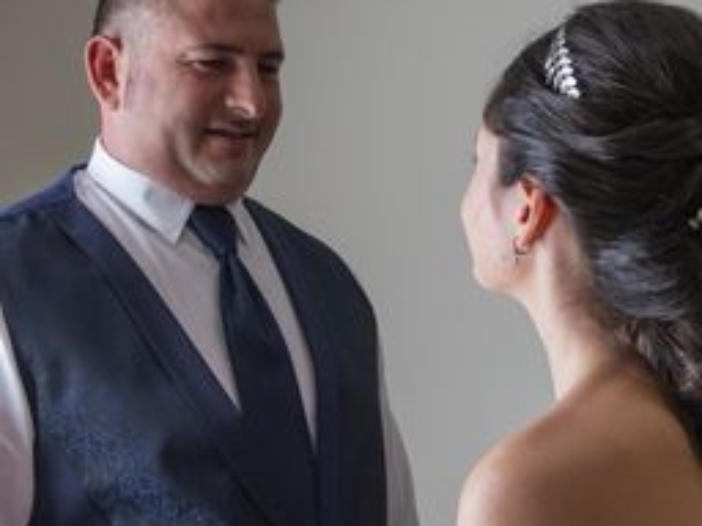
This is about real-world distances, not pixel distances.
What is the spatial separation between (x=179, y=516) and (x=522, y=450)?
0.59 m

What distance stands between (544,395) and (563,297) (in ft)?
5.66

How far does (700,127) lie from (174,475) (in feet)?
2.30

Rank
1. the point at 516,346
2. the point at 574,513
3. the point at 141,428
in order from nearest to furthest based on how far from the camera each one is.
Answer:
the point at 574,513
the point at 141,428
the point at 516,346

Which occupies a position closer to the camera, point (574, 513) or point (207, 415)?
point (574, 513)

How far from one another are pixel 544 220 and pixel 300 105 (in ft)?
6.05

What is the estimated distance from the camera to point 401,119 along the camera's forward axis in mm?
3106

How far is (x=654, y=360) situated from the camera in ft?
4.29

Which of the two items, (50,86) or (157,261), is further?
(50,86)

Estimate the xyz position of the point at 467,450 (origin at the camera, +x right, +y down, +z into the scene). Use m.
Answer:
(0.22, 0.35, 3.05)

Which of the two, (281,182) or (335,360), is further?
(281,182)

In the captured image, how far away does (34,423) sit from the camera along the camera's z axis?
1730 millimetres

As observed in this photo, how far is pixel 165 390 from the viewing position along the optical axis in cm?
175

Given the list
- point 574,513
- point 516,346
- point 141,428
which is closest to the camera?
point 574,513

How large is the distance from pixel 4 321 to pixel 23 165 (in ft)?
5.10

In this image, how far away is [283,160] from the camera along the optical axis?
124 inches

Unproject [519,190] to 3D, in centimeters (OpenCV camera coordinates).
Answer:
(14, -6, 135)

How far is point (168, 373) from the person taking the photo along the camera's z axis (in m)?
1.77

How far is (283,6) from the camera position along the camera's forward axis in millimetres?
3154

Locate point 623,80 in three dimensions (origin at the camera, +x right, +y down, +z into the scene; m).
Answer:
(0.22, -0.14, 1.30)

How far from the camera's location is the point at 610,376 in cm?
130

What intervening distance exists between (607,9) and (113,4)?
864 mm

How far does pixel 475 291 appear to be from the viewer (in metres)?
3.06
